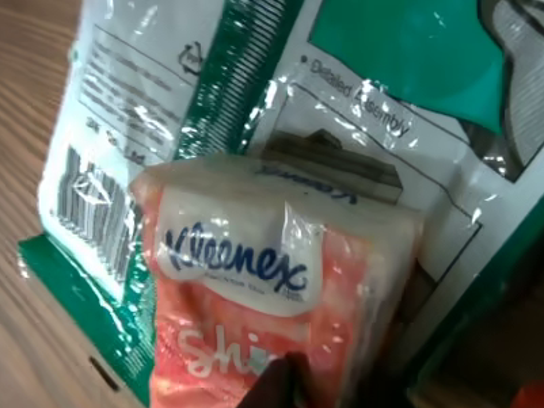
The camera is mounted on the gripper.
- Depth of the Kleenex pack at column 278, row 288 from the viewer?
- about 8.0 centimeters
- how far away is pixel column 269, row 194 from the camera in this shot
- about 8.3 centimeters
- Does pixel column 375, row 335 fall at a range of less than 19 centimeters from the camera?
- yes
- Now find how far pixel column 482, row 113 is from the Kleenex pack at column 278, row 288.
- about 4.6 centimeters
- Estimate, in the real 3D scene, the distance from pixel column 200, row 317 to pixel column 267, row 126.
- about 4.4 centimeters
